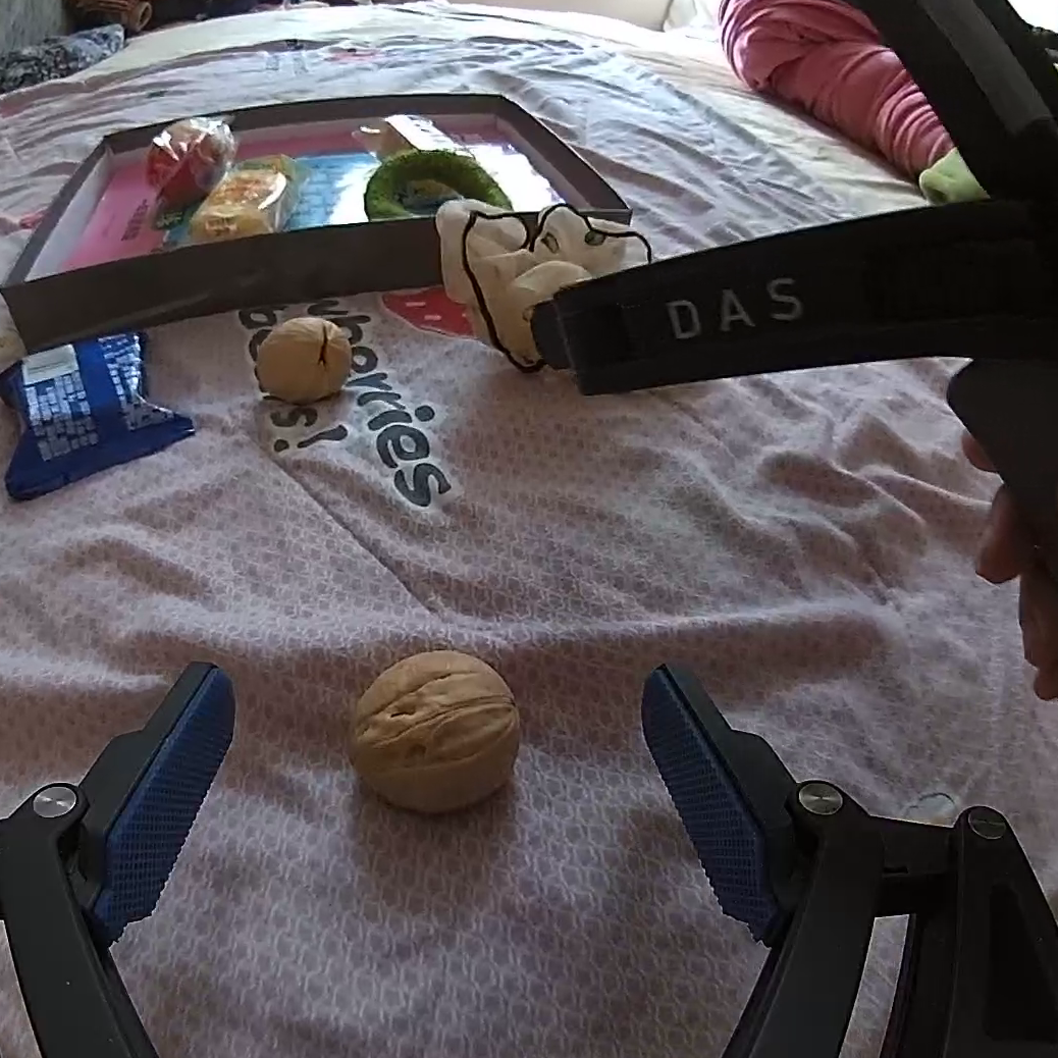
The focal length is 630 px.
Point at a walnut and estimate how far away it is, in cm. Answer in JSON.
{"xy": [436, 732], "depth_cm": 11.2}
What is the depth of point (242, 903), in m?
0.104
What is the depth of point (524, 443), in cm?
19.7
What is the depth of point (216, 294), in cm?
25.9
